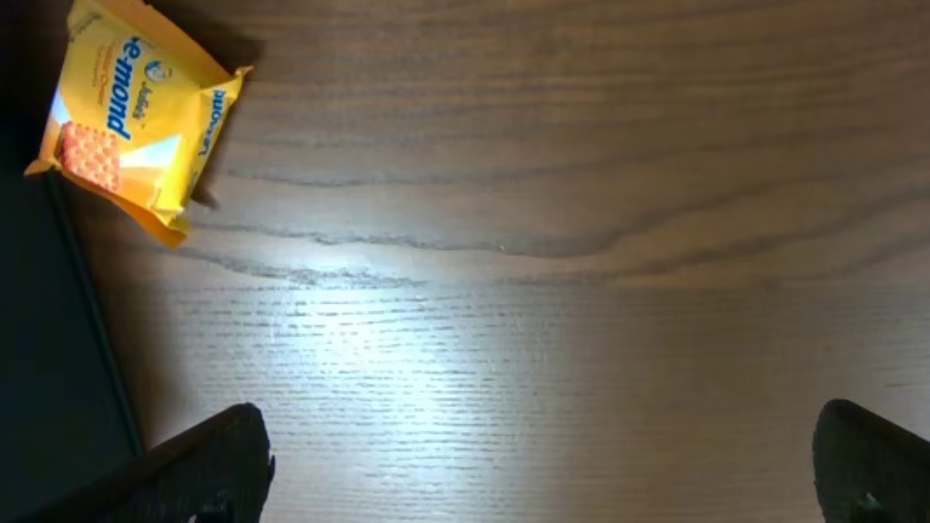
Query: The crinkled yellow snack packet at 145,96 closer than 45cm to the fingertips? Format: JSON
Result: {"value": true}
